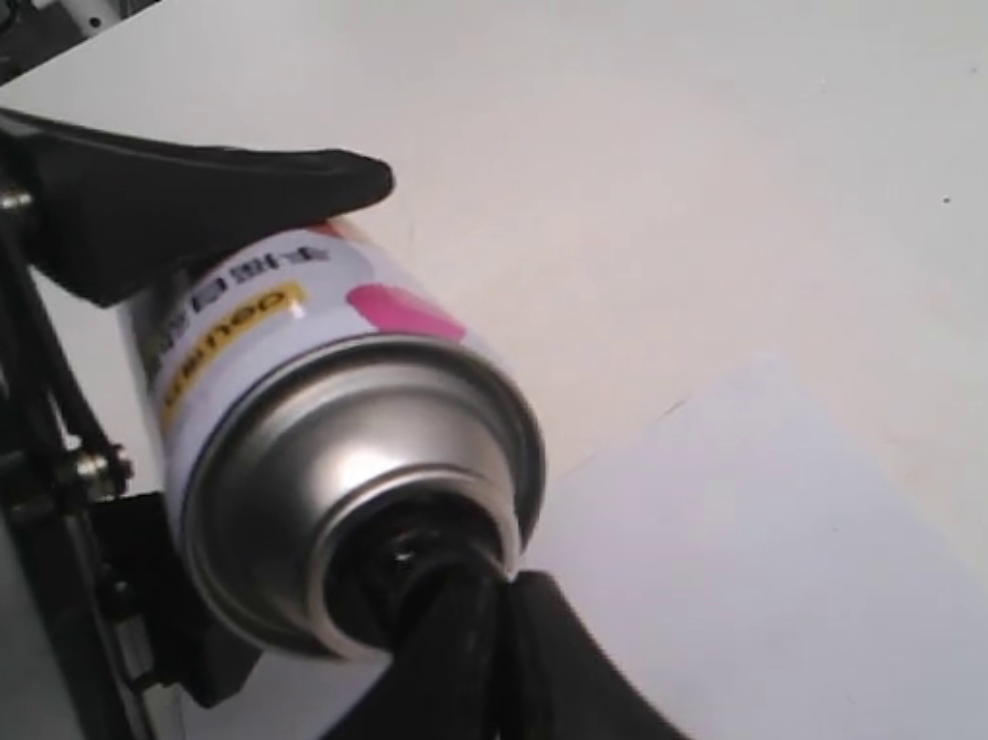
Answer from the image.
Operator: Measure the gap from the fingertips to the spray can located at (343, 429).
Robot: I'd put it at 4.6 centimeters.
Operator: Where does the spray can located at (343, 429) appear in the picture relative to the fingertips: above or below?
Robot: In the picture, the spray can located at (343, 429) is above the fingertips.
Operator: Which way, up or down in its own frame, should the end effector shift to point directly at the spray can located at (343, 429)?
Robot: It's up in the gripper's frame.
